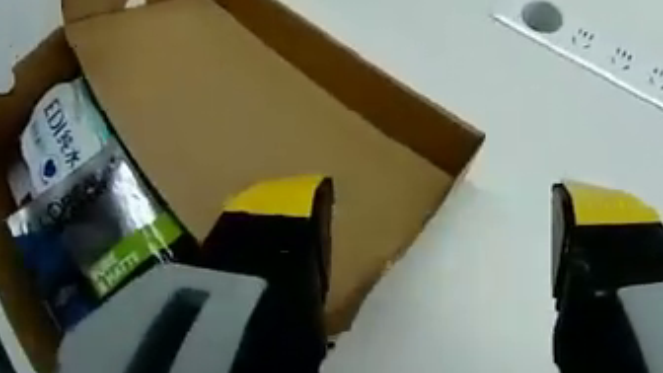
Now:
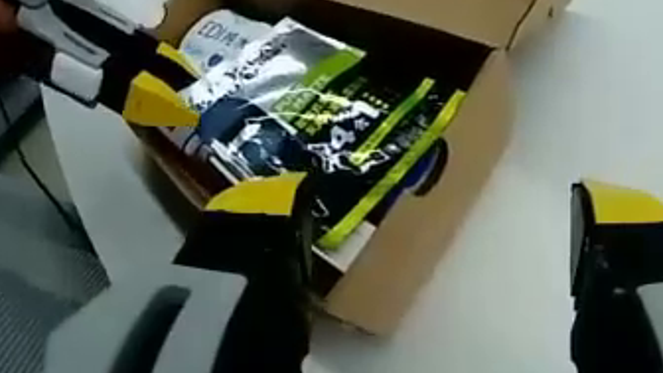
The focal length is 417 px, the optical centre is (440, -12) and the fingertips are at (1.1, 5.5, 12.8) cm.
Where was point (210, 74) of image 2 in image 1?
[42, 193]
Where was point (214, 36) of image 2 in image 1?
[54, 128]
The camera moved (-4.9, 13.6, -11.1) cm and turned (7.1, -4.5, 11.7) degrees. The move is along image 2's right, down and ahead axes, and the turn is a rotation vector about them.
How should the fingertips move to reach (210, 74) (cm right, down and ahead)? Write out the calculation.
Match in image 1: (42, 193)
Lens distortion: too large to triangulate
Estimated depth ≈ 26.6 cm
Right of the camera ≈ -16.8 cm
Down from the camera ≈ 6.2 cm
Offset = (right, down, depth) − fingertips = (-16.8, 6.2, 26.6) − (1.1, 5.5, 12.8) = (-17.9, 0.7, 13.8) cm
Between the fingers? no
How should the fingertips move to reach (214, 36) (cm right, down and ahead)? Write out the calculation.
Match in image 1: (54, 128)
Lens distortion: too large to triangulate
Estimated depth ≈ 30.4 cm
Right of the camera ≈ -18.5 cm
Down from the camera ≈ 3.9 cm
Offset = (right, down, depth) − fingertips = (-18.5, 3.9, 30.4) − (1.1, 5.5, 12.8) = (-19.6, -1.6, 17.6) cm
Between the fingers? no
